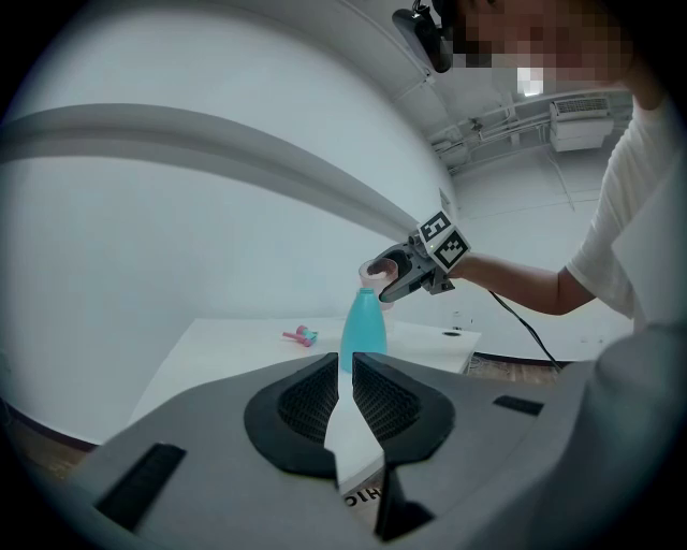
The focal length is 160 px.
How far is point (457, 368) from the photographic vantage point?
23.1cm

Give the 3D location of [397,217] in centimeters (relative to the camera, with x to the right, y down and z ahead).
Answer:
(38.5, -42.7, 113.2)

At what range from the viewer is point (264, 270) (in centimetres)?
62.8

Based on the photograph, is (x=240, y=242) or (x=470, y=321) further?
(x=470, y=321)

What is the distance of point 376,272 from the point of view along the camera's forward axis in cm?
35.3

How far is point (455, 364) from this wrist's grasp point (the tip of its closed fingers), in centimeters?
27.0

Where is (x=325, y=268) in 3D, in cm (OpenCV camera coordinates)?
(-10.2, -3.5, 81.8)

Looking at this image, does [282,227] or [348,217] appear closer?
[282,227]

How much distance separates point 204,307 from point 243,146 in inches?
26.99

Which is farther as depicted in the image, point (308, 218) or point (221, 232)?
point (308, 218)

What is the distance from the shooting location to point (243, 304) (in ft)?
1.85

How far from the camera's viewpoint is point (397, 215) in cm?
110.0

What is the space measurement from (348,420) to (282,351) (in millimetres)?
212

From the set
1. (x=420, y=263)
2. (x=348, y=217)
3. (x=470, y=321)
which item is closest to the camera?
(x=420, y=263)

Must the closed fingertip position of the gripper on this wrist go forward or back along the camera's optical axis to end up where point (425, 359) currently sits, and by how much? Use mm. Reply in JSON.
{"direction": "forward", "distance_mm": 179}

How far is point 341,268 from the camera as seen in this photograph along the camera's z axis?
88.4 cm

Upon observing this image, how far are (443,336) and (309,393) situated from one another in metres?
0.52

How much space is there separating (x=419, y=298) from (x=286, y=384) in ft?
5.02

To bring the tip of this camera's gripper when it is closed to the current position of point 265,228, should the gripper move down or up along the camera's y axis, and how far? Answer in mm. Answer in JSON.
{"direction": "up", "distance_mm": 253}

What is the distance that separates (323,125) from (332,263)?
2.451ft

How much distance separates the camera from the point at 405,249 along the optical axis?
0.33 metres

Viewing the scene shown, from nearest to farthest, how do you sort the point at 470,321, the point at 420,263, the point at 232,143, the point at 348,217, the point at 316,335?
the point at 420,263 → the point at 316,335 → the point at 232,143 → the point at 348,217 → the point at 470,321

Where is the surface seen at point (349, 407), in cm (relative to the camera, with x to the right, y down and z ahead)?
(0.4, 15.0, 15.2)

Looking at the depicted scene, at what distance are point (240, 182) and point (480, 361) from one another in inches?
114.14

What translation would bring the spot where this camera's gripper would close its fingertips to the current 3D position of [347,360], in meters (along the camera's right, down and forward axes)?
(-0.006, 0.074, 0.113)

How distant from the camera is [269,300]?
0.63 metres

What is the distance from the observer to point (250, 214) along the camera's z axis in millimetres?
595
